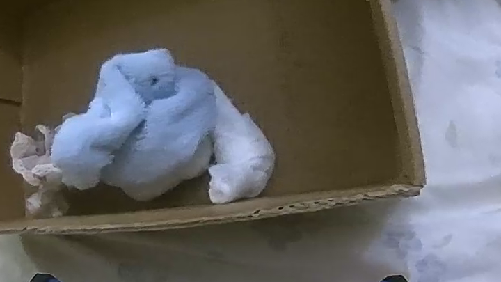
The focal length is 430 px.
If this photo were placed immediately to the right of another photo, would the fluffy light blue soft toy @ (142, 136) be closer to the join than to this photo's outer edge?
Yes.
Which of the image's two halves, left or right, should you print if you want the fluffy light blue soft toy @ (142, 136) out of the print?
Right.
